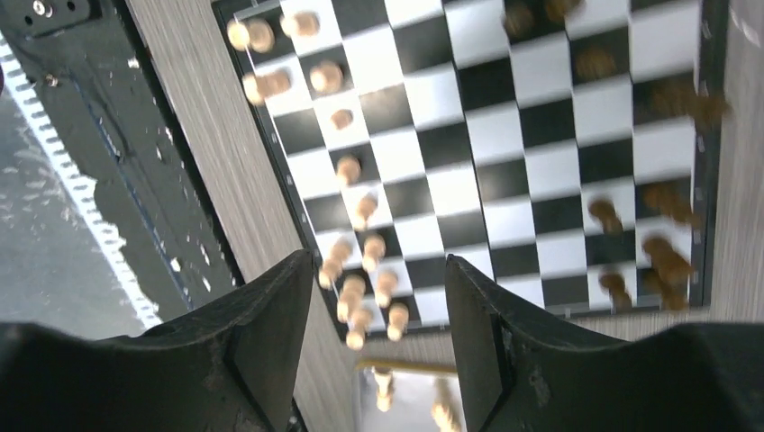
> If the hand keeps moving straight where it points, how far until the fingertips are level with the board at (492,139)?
4.5 inches
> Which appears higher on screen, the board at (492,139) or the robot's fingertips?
the board at (492,139)
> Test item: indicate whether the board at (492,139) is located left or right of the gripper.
right
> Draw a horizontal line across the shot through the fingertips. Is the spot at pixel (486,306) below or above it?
below
